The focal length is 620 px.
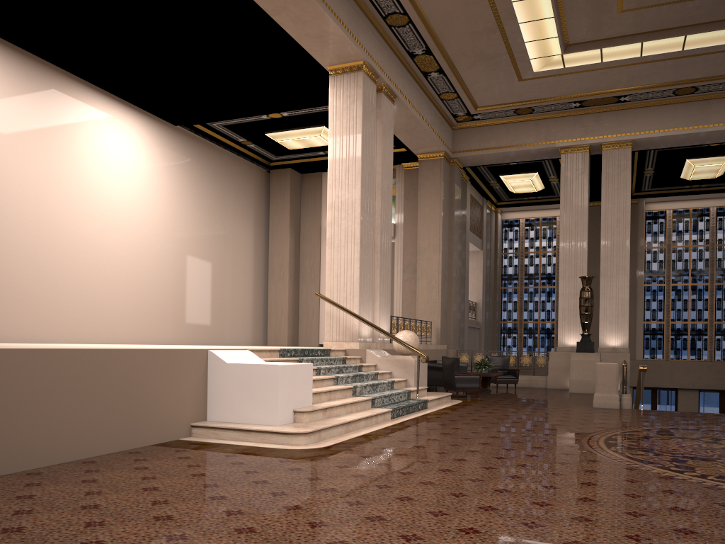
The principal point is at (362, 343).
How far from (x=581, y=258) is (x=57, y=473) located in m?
14.4

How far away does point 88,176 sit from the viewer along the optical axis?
507 inches

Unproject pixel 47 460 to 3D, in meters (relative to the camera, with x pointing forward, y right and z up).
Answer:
(5.13, -2.60, -0.96)

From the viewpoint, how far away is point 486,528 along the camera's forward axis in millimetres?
3590

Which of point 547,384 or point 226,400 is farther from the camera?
point 547,384

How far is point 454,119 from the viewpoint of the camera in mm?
16966

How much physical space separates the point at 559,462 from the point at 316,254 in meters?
14.4

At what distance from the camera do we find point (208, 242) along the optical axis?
54.6 ft

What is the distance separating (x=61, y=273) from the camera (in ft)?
40.3

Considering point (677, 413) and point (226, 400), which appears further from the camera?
point (677, 413)

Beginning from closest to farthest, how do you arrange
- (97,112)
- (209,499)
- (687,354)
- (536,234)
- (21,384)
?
(209,499), (21,384), (97,112), (687,354), (536,234)

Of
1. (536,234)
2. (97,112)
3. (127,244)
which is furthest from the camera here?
(536,234)

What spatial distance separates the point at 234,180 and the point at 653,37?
10.9 metres

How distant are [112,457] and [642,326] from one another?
20.4 m

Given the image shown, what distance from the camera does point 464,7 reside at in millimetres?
11520

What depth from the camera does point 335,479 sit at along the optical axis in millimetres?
4801

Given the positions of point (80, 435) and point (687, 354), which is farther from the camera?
point (687, 354)

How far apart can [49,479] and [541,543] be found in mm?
3550

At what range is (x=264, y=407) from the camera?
6.83 meters

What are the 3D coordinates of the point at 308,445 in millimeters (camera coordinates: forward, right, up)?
(6412, -557, -1043)

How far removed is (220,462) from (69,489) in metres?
1.33

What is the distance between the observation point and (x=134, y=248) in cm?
1412

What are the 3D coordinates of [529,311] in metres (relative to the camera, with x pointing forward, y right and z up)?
(23.96, 6.40, 1.24)
